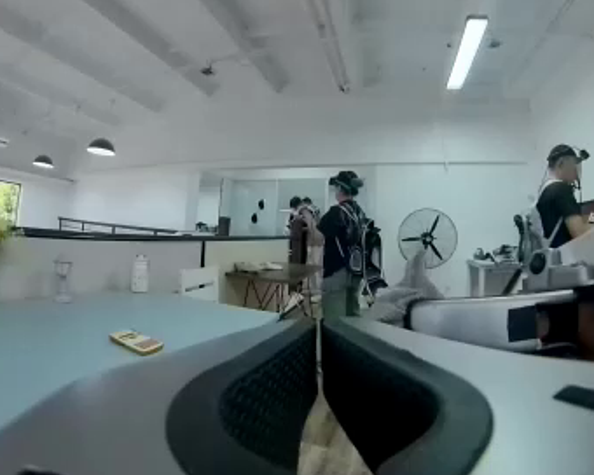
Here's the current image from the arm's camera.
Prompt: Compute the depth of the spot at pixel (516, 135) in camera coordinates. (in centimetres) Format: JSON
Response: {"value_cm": 297.8}

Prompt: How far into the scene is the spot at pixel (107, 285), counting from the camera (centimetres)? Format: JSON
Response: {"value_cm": 114.3}

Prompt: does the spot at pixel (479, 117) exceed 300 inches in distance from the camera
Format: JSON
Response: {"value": false}

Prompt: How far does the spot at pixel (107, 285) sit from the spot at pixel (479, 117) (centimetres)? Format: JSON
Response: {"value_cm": 459.6}

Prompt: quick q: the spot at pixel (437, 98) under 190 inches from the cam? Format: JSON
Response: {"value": true}

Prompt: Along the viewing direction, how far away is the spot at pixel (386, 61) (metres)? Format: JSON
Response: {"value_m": 3.043}

